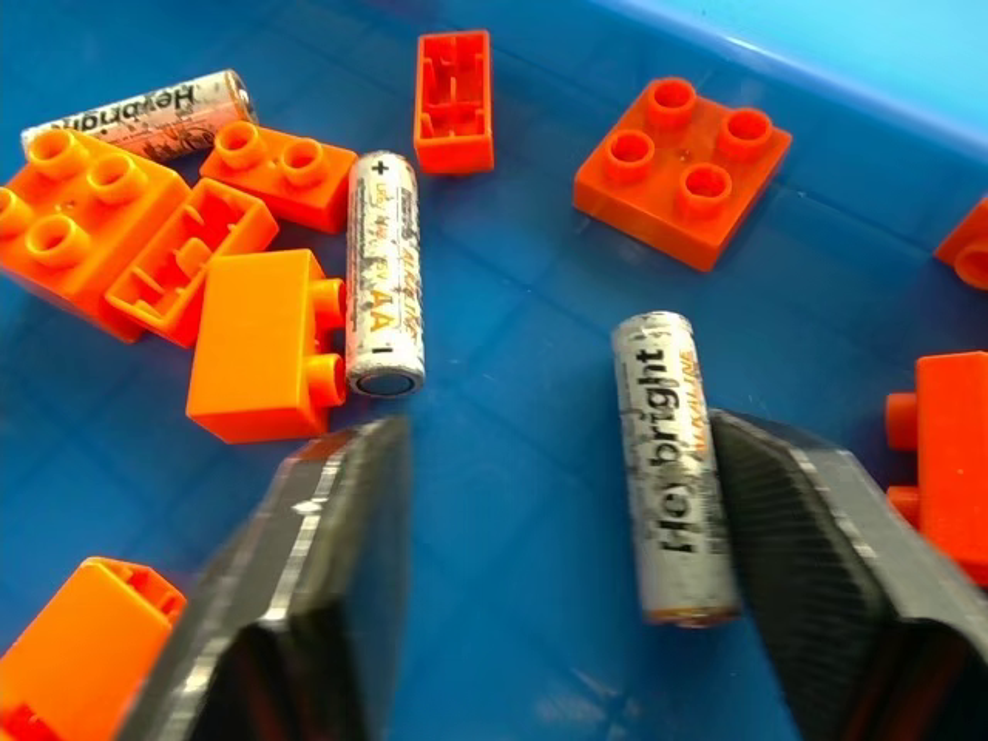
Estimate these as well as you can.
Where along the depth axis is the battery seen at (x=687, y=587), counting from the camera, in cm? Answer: It's roughly 8.3 centimetres from the lens.
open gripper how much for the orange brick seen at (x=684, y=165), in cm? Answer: Looks like 3.0 centimetres.
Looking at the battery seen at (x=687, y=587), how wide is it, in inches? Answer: Around 0.5 inches across.
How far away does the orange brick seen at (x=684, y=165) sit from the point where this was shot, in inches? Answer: 4.5 inches from the camera.
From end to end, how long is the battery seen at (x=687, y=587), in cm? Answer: 4.7 centimetres end to end.
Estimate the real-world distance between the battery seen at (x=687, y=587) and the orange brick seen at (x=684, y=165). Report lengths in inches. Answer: About 3.0 inches, straight-line.
